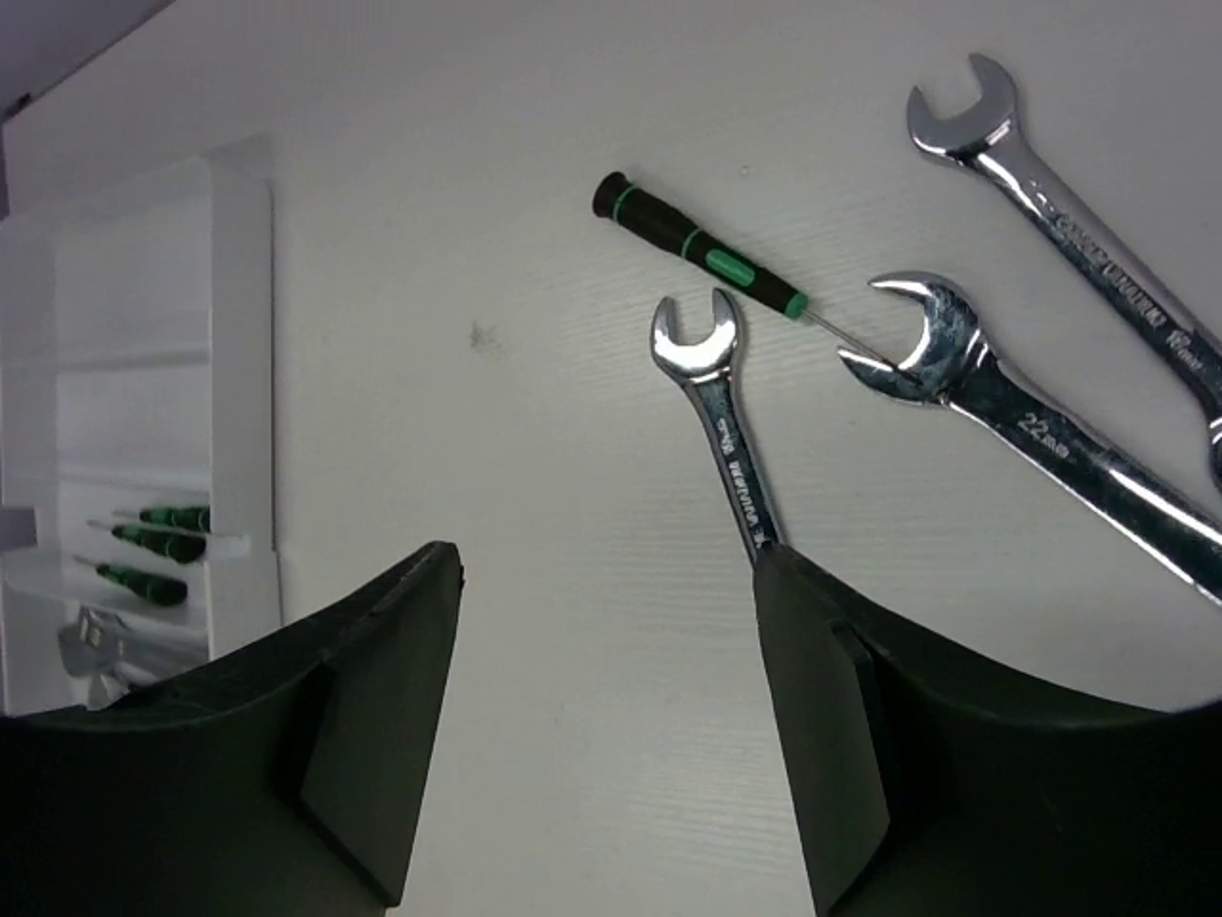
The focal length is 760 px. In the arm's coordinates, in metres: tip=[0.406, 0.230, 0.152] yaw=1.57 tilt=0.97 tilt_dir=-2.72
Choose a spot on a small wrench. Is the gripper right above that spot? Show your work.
Small wrench: at (720, 419)
Spot straight below the gripper: (818, 509)
Gap right in the picture ~ -0.036 m
Gap up in the picture ~ 0.033 m
Picture right, in the arm's axes = (cos(yaw), sin(yaw)) = (cos(1.57), sin(1.57)) = (0.001, 1.000)
Picture up, in the arm's axes = (-sin(yaw), cos(yaw)) = (-1.000, 0.001)
Move = gap right * picture right + gap up * picture up = -0.036 * (0.001, 1.000) + 0.033 * (-1.000, 0.001) = (-0.033, -0.036) m
Goal = tip + move = (0.406, 0.230) + (-0.033, -0.036) = (0.373, 0.194) m
Distance to move = sqrt((-0.033)**2 + (-0.036)**2) = 0.049 m
Lined up (within 0.02 m)? 0.049 >= 0.02, so no
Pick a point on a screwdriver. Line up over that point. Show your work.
Screwdriver: at (697, 247)
Spot straight below the gripper: (818, 509)
Gap right in the picture ~ -0.041 m
Gap up in the picture ~ 0.098 m
Picture right, in the arm's axes = (cos(yaw), sin(yaw)) = (cos(1.57), sin(1.57)) = (0.001, 1.000)
Picture up, in the arm's axes = (-sin(yaw), cos(yaw)) = (-1.000, 0.001)
Move = gap right * picture right + gap up * picture up = -0.041 * (0.001, 1.000) + 0.098 * (-1.000, 0.001) = (-0.098, -0.041) m
Goal = tip + move = (0.406, 0.230) + (-0.098, -0.041) = (0.308, 0.189) m
Distance to move = sqrt((-0.098)**2 + (-0.041)**2) = 0.106 m
Lined up before moving (within 0.02 m)? 0.106 >= 0.02, so no
